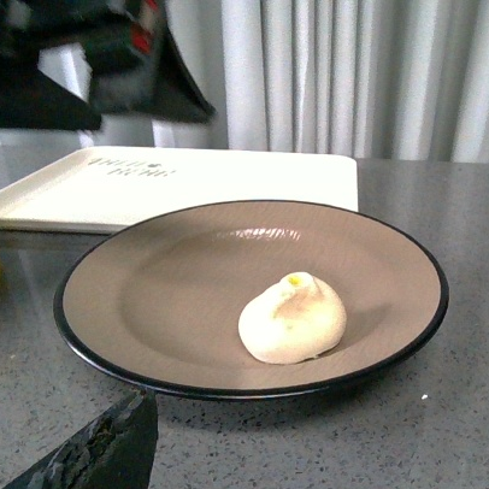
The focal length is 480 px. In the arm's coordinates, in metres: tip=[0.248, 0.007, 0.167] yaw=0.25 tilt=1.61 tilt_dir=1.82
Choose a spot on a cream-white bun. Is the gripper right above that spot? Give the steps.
Cream-white bun: at (293, 318)
Where the gripper would land: below the image
Gap right in the image ≈ -0.014 m
Gap up in the image ≈ 0.125 m
Image right, in the arm's axes = (cos(yaw), sin(yaw)) = (cos(0.25), sin(0.25)) = (0.969, 0.247)
Image up, in the arm's axes = (-sin(yaw), cos(yaw)) = (-0.247, 0.969)
Move = gap right × image right + gap up × image up = -0.014 × (0.969, 0.247) + 0.125 × (-0.247, 0.969) = (-0.044, 0.118) m
Target = tip + move = (0.248, 0.007) + (-0.044, 0.118) = (0.204, 0.125) m
Length of the move = √((-0.044)² + 0.118²) = 0.126 m
Lined up (within 0.02 m)? 0.126 ≥ 0.02, so no
